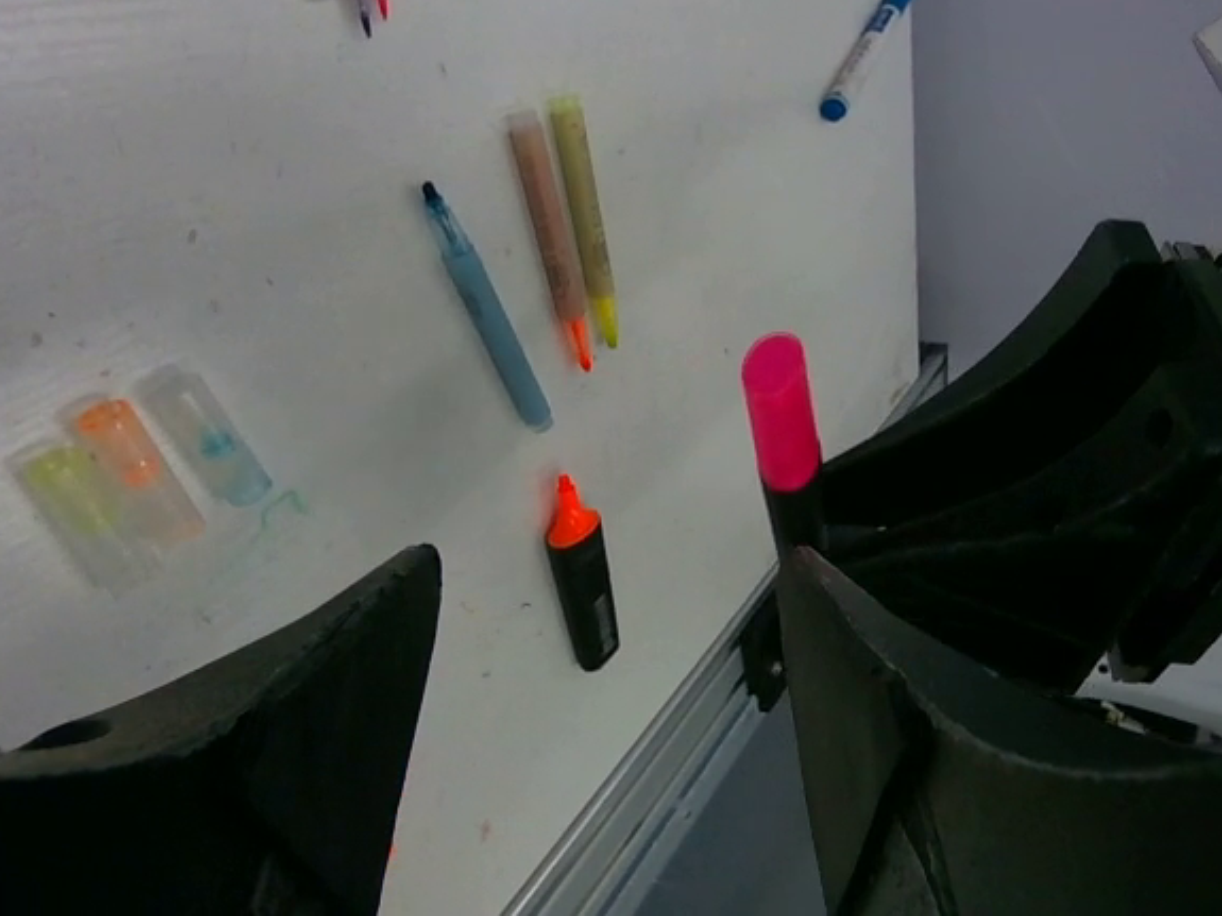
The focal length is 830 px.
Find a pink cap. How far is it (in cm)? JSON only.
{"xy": [772, 364], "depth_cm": 20.4}
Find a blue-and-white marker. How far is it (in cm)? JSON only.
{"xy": [849, 81], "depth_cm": 51.6}
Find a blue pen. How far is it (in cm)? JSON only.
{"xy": [462, 258], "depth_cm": 28.2}
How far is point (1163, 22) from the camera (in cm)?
56.5
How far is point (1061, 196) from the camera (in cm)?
65.2
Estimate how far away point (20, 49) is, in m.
0.180
